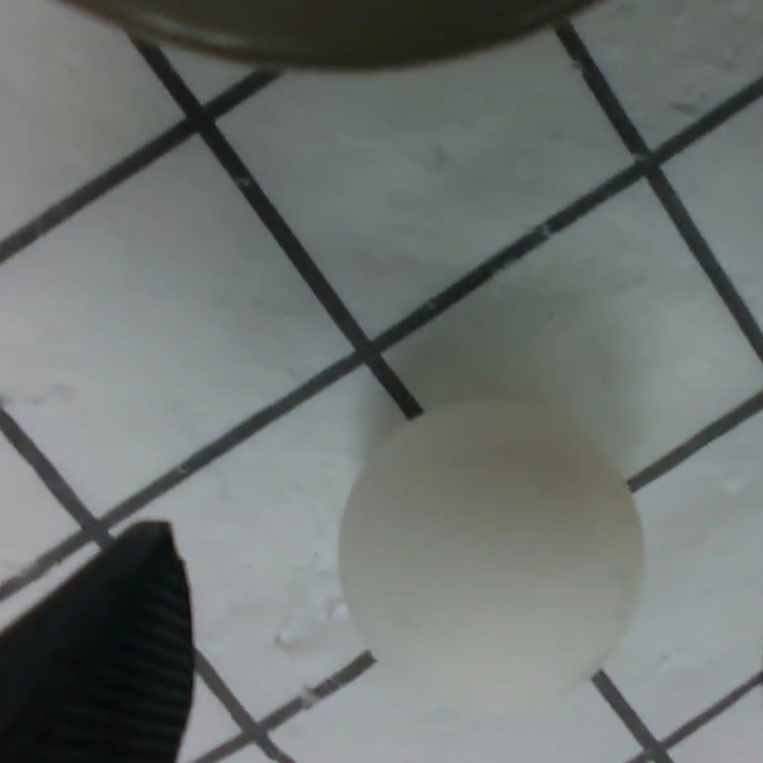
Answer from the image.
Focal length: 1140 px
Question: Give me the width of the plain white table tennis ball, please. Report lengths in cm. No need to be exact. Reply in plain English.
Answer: Around 4cm across.

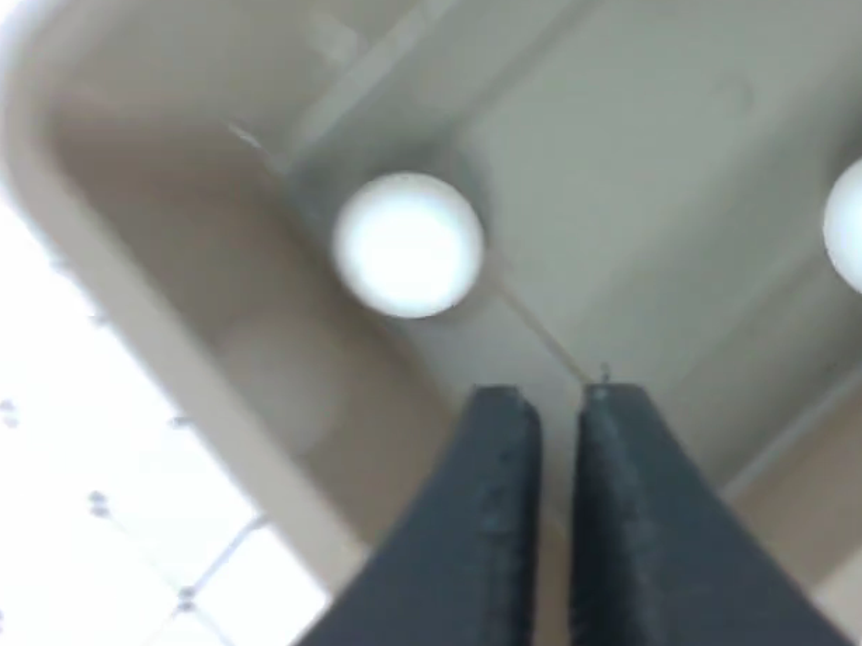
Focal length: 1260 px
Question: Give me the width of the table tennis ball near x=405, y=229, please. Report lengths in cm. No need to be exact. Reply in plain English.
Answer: Around 4cm across.

